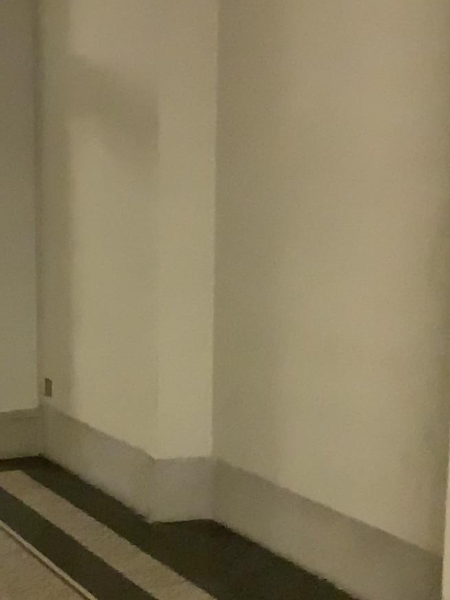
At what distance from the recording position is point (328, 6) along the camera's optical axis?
4140 mm

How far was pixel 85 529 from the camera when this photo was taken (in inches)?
189

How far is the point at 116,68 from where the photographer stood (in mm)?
4849

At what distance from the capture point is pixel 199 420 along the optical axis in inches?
195

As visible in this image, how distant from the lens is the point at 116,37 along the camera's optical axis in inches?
191

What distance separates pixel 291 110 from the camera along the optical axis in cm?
436

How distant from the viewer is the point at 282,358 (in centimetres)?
451

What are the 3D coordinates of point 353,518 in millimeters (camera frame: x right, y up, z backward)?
(483, -819, -4133)

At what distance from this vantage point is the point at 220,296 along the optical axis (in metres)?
4.88

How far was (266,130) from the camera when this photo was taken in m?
4.53

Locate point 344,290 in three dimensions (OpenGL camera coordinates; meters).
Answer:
(0.44, 0.03, -4.14)

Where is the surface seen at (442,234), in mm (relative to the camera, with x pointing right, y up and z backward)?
(709, 213, -3709)
